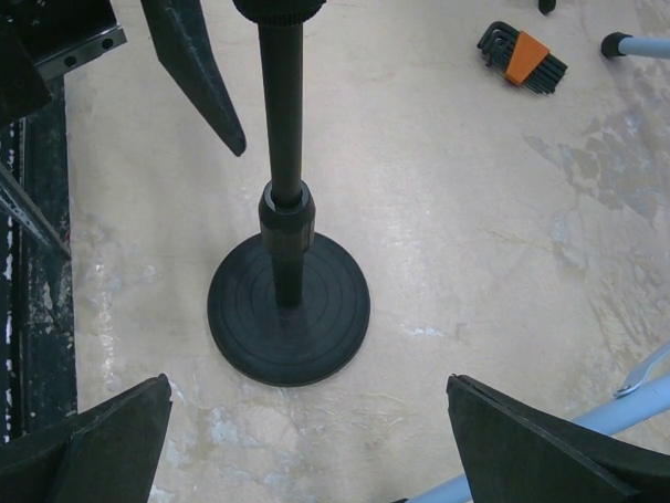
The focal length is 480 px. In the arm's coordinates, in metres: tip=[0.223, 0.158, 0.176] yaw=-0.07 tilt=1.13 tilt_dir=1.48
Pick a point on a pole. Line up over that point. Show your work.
Pole: pixel (289, 300)
Where the gripper would land: (297, 431)
Offset right in the image ≈ -0.006 m
Offset up in the image ≈ 0.075 m
Image right, in the arm's axes = (cos(yaw), sin(yaw)) = (cos(-0.07), sin(-0.07)) = (0.998, -0.070)
Image up, in the arm's axes = (-sin(yaw), cos(yaw)) = (0.070, 0.998)
Move = offset right · image right + offset up · image up = -0.006 · (0.998, -0.070) + 0.075 · (0.070, 0.998) = (-0.001, 0.075) m
New position = tip + move = (0.223, 0.158) + (-0.001, 0.075) = (0.222, 0.233) m
Length of the move = √((-0.001)² + 0.075²) = 0.075 m
Already lined up (within 0.02 m)? 0.075 ≥ 0.02, so no
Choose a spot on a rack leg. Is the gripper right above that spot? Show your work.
Rack leg: pixel (613, 406)
Where the gripper would land: (297, 431)
Offset right in the image ≈ 0.139 m
Offset up in the image ≈ 0.002 m
Image right, in the arm's axes = (cos(yaw), sin(yaw)) = (cos(-0.07), sin(-0.07)) = (0.998, -0.070)
Image up, in the arm's axes = (-sin(yaw), cos(yaw)) = (0.070, 0.998)
Move = offset right · image right + offset up · image up = 0.139 · (0.998, -0.070) + 0.002 · (0.070, 0.998) = (0.139, -0.008) m
New position = tip + move = (0.223, 0.158) + (0.139, -0.008) = (0.362, 0.150) m
Length of the move = √(0.139² + (-0.008)²) = 0.139 m
Lined up (within 0.02 m)? 0.139 ≥ 0.02, so no
